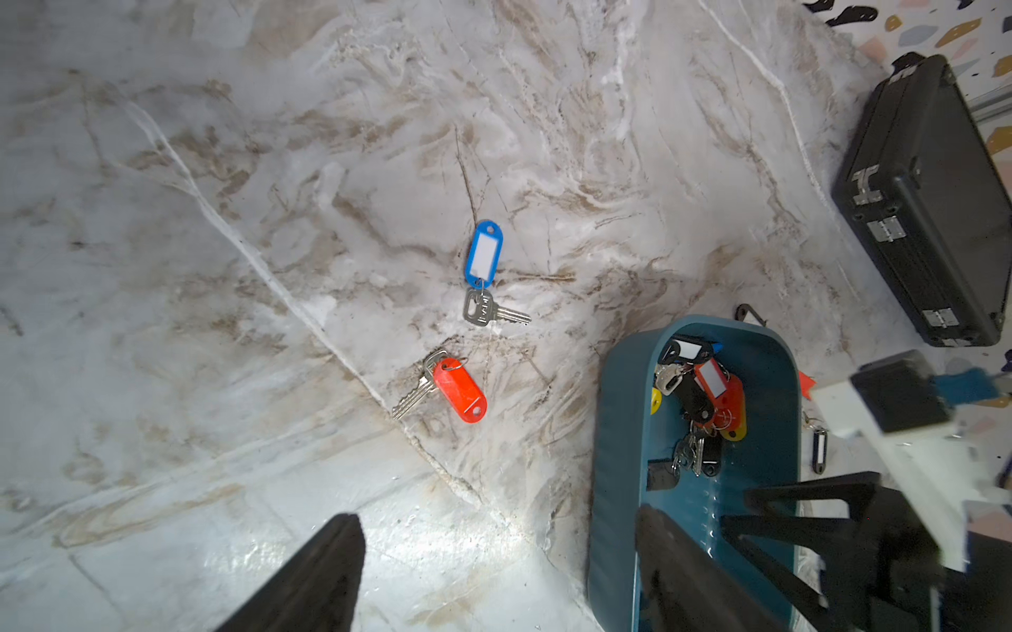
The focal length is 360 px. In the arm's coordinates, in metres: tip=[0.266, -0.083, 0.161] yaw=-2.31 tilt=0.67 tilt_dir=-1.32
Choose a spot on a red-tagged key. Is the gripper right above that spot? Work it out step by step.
Red-tagged key: pixel (457, 388)
Spot straight below the gripper: (409, 428)
Error right in the image ~ 0.029 m
Error up in the image ~ 0.023 m
Image right, in the arm's axes = (cos(yaw), sin(yaw)) = (cos(-2.31), sin(-2.31)) = (-0.674, -0.739)
Image up, in the arm's axes = (-sin(yaw), cos(yaw)) = (0.739, -0.674)
Move = error right * image right + error up * image up = 0.029 * (-0.674, -0.739) + 0.023 * (0.739, -0.674) = (-0.003, -0.037) m
Target = tip + move = (0.266, -0.083) + (-0.003, -0.037) = (0.263, -0.120) m
Distance to move = sqrt((-0.003)**2 + (-0.037)**2) = 0.037 m
Lined up (within 0.02 m)? 0.037 >= 0.02, so no
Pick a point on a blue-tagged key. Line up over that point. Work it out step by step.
Blue-tagged key: pixel (481, 262)
Spot straight below the gripper: (409, 428)
Error right in the image ~ 0.047 m
Error up in the image ~ 0.105 m
Image right, in the arm's axes = (cos(yaw), sin(yaw)) = (cos(-2.31), sin(-2.31)) = (-0.674, -0.739)
Image up, in the arm's axes = (-sin(yaw), cos(yaw)) = (0.739, -0.674)
Move = error right * image right + error up * image up = 0.047 * (-0.674, -0.739) + 0.105 * (0.739, -0.674) = (0.046, -0.106) m
Target = tip + move = (0.266, -0.083) + (0.046, -0.106) = (0.312, -0.189) m
Distance to move = sqrt(0.046**2 + (-0.106)**2) = 0.116 m
Lined up to begin with (within 0.02 m)? 0.116 >= 0.02, so no
